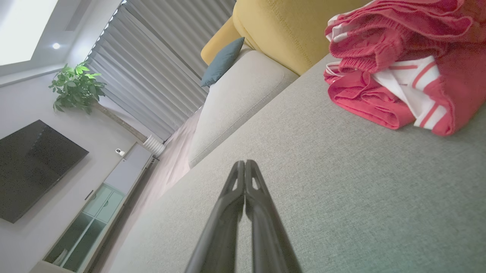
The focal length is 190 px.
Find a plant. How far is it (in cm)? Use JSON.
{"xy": [76, 87], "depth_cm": 278.4}
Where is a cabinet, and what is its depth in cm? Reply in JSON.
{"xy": [99, 205], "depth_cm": 210.9}
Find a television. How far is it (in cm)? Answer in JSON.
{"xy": [34, 167], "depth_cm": 199.0}
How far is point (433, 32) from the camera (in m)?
0.14
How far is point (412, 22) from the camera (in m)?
0.14
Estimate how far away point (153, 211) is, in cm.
54.1
